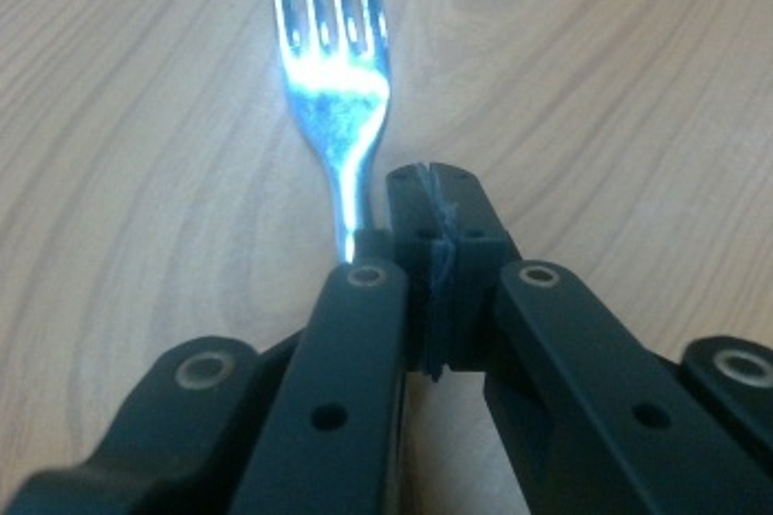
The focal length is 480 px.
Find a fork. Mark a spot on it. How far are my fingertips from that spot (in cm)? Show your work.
Where the fingertips would meet: pixel (415, 230), depth ~ 10.8 cm
Fork: pixel (340, 119), depth ~ 10.5 cm
Ahead = object depth - fingertip depth = 10.5 - 10.8 = -0.3 cm
Right of the fingertips ~ -1.7 cm
Down from the fingertips ~ -2.4 cm
Distance = sqrt(ahead**2 + right**2 + down**2) = sqrt((-0.3)**2 + (-1.7)**2 + (-2.4)**2) = 3.0 cm
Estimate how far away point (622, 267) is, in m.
0.114
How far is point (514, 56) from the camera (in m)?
0.112
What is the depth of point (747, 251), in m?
0.118
